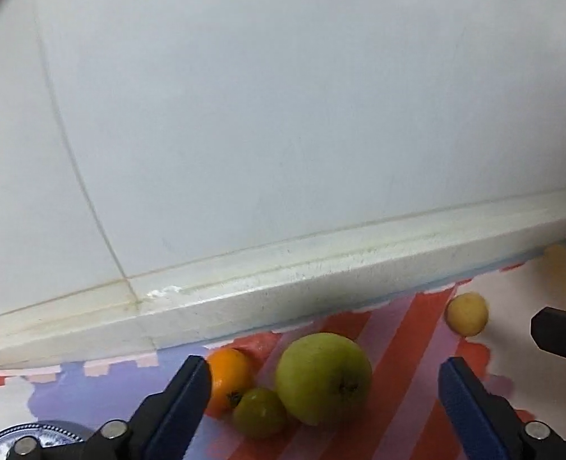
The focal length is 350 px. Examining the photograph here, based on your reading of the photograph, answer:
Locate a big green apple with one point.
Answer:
(324, 379)

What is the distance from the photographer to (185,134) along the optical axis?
16.4 centimetres

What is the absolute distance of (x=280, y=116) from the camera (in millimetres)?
167

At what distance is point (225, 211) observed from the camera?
0.625 feet

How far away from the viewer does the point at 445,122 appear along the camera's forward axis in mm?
180

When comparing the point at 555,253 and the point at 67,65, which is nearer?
the point at 67,65

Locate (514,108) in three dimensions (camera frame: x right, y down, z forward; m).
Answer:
(0.145, -0.084, 0.177)

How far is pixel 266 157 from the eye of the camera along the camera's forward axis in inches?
7.00

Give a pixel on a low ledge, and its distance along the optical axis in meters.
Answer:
(328, 270), 0.209 meters

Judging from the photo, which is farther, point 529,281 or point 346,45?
point 529,281

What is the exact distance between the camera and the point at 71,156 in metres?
0.156

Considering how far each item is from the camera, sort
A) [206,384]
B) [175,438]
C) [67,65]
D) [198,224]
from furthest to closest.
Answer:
[198,224] > [67,65] > [206,384] > [175,438]

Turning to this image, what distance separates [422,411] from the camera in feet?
0.520

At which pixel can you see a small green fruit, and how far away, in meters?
(260,411), 0.157 meters

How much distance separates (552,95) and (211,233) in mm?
247

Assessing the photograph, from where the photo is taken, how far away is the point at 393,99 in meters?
0.169

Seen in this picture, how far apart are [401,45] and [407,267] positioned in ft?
0.454

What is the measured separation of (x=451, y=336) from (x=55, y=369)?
0.287m

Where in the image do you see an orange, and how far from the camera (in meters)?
(230,382), 0.173 meters

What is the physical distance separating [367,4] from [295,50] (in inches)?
1.70

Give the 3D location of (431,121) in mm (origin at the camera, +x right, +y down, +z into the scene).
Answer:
(83, -64, 178)
